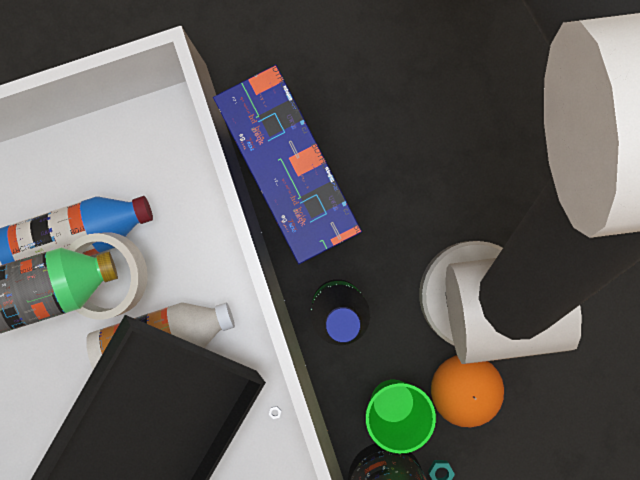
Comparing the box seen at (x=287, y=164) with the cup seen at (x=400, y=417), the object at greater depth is the cup.
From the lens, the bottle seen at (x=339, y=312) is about 28.0 inches away.
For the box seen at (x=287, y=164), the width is 2.5 inches.
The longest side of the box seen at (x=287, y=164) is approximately 6.5 inches.
